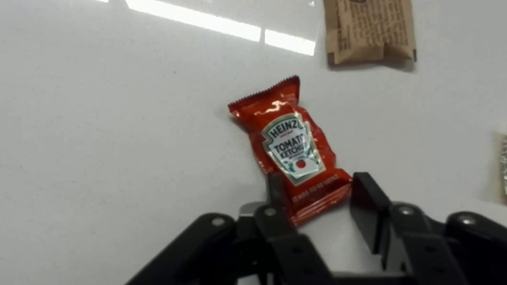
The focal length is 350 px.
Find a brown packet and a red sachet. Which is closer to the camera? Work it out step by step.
Brown packet: at (366, 2), depth ≈ 19.6 cm
Red sachet: at (292, 149), depth ≈ 17.2 cm
Compare the depths: 17.2 < 19.6
Closer: red sachet
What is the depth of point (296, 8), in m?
0.20
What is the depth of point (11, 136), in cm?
18.4
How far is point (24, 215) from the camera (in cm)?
17.4
